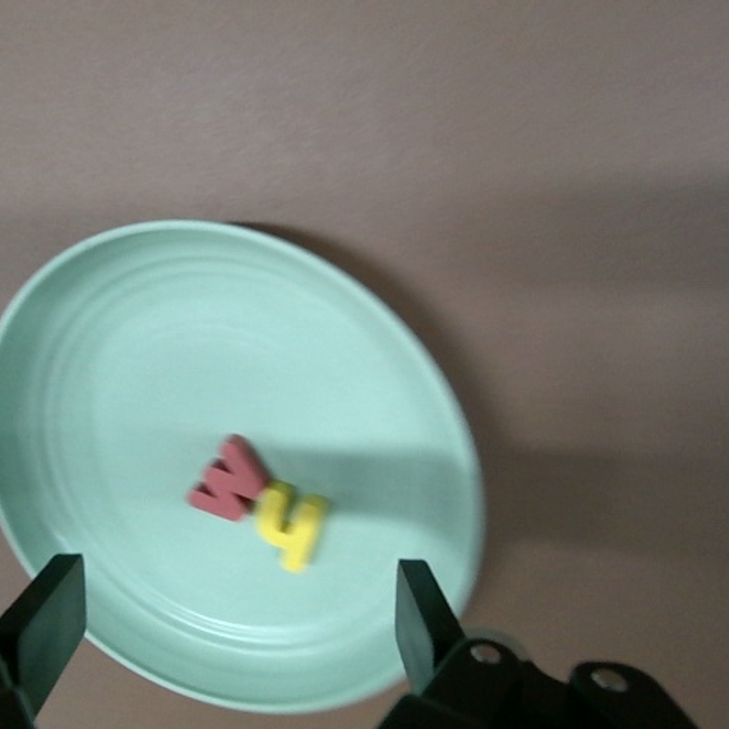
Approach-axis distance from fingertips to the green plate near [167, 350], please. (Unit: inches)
2.9in.
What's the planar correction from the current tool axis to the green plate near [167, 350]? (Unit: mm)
33mm left; 64mm up.
